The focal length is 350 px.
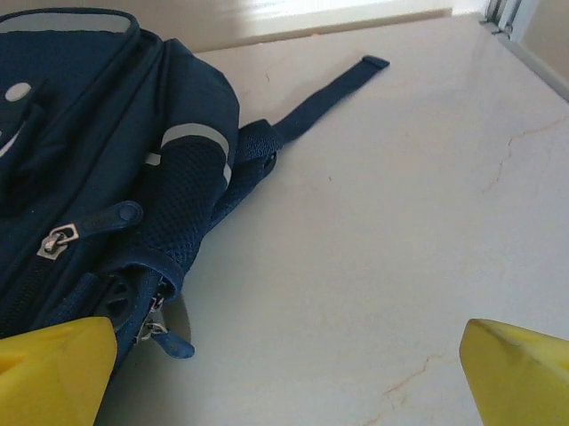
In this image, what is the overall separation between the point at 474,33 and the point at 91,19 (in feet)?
1.278

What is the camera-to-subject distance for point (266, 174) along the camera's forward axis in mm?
263

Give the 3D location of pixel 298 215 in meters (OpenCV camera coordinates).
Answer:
(0.011, 0.002, 0.239)

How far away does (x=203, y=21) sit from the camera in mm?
417

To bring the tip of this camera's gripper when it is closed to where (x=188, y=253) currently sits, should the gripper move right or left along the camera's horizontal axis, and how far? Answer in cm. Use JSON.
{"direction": "left", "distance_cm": 4.5}

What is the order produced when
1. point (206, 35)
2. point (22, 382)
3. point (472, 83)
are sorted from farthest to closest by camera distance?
point (206, 35), point (472, 83), point (22, 382)

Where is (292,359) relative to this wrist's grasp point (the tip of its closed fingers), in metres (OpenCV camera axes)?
(0.004, 0.042, 0.085)

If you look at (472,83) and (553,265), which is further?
(472,83)

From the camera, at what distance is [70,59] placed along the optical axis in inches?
8.53

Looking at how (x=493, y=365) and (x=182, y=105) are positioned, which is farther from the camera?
(x=182, y=105)

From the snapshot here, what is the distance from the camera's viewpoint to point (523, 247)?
20.9cm

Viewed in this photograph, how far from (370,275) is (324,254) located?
31mm

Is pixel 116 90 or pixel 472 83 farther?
pixel 472 83

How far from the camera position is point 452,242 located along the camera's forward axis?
8.46 inches

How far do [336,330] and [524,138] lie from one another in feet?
0.717

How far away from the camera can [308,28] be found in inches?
17.16

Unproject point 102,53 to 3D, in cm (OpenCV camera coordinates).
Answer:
(-11.4, -10.1, 22.0)

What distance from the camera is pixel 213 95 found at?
216 mm

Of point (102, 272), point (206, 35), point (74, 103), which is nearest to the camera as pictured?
point (102, 272)

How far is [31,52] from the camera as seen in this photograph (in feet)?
0.733

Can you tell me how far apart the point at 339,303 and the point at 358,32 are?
35.4cm

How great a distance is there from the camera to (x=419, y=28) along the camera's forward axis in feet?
1.350

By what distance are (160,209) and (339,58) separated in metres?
0.299

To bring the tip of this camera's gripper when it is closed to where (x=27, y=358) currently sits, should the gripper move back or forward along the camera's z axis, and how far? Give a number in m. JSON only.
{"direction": "back", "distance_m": 0.025}

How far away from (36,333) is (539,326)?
21.6 centimetres

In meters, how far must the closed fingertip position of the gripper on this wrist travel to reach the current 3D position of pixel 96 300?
0.089

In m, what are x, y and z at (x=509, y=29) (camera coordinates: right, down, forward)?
(0.276, -0.221, 0.417)
